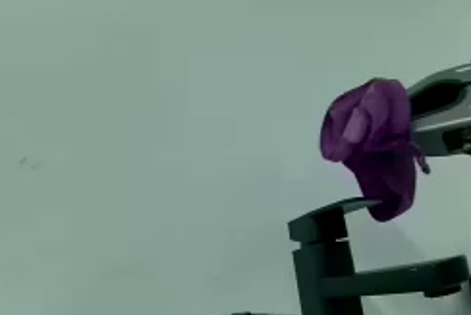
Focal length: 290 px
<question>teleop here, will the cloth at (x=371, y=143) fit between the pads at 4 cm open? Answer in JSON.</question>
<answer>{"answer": false}</answer>
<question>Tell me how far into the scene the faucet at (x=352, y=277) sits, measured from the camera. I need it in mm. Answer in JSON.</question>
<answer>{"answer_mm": 209}</answer>
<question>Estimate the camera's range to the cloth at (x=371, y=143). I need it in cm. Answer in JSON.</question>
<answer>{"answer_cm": 22.1}</answer>
